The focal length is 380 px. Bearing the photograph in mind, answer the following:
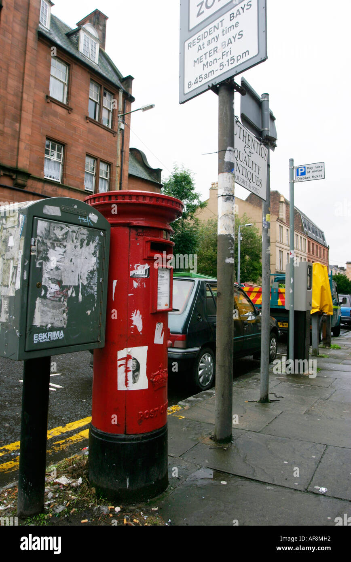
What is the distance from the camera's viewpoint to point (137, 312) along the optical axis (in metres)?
2.62

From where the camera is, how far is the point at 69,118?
16625 millimetres

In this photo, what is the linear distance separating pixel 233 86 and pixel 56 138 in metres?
14.3

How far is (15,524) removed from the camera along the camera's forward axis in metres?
2.29

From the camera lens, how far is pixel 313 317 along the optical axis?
352 inches

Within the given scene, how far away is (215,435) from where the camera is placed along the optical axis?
353 centimetres

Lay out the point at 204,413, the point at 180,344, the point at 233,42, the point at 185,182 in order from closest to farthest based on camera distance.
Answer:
the point at 233,42, the point at 204,413, the point at 180,344, the point at 185,182

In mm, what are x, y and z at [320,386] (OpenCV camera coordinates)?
(2271, 1650, 5906)

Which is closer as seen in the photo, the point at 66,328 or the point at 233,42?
the point at 66,328

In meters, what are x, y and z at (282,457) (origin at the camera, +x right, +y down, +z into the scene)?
(0.93, 1.52, 3.25)

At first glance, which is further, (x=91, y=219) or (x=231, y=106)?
(x=231, y=106)

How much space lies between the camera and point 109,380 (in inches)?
103

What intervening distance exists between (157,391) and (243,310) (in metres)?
4.84

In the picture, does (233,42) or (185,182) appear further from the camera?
(185,182)

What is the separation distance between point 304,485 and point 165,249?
204cm

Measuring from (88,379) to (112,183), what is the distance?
1487cm

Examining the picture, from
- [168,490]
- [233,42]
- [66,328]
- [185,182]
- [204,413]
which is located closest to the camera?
[66,328]

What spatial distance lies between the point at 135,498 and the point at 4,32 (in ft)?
54.2

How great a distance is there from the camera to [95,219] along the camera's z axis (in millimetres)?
2436

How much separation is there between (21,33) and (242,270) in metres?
27.6

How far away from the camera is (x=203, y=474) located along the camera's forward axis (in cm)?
294

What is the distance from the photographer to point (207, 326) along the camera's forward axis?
588 centimetres

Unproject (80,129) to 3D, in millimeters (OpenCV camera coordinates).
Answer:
(-4322, -6921, 17188)
